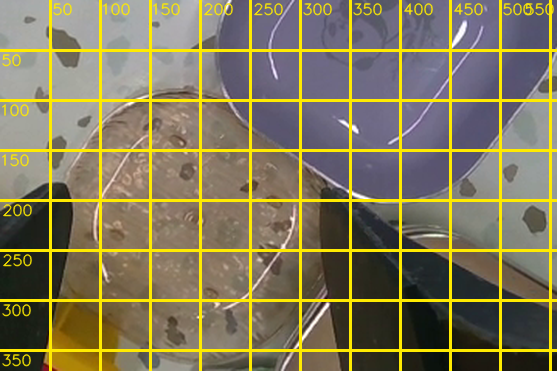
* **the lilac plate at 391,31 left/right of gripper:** Right.
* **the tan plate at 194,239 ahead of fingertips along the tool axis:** 8.7 cm.
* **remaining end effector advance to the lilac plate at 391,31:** 15.4 cm.
